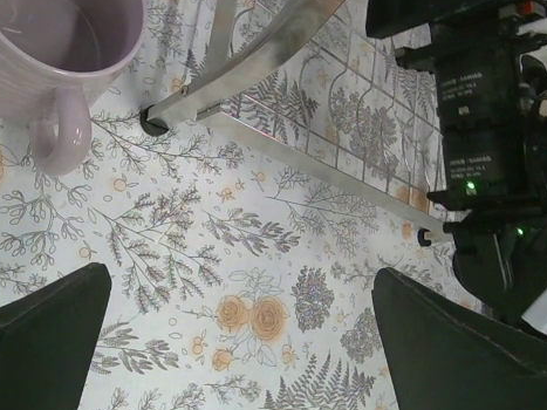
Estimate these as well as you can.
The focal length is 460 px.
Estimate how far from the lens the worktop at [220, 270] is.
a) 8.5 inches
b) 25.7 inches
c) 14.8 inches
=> c
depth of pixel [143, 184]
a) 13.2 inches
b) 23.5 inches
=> a
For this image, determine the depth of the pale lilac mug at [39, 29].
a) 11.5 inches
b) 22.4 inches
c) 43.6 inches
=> a
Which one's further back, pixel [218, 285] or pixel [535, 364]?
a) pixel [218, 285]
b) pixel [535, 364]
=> a
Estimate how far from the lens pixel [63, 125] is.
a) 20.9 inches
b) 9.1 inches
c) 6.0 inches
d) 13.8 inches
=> b
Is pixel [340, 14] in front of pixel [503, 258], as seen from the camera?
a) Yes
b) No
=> b
